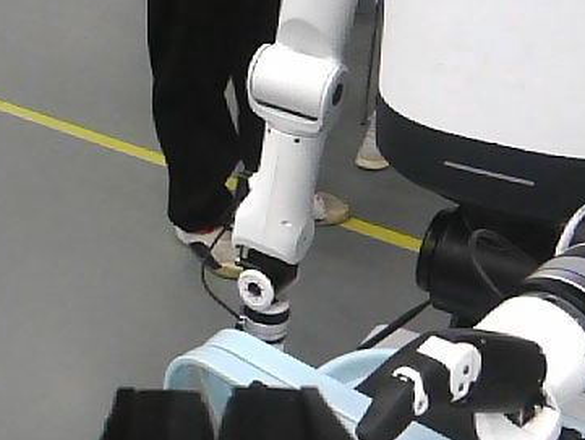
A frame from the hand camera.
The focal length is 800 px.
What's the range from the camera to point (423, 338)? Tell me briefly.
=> Maybe 1.1ft.
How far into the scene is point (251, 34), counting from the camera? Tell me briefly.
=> Somewhere near 5.3ft.
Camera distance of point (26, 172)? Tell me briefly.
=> I'd say 7.5ft.
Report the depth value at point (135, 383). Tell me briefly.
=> About 5.2ft.
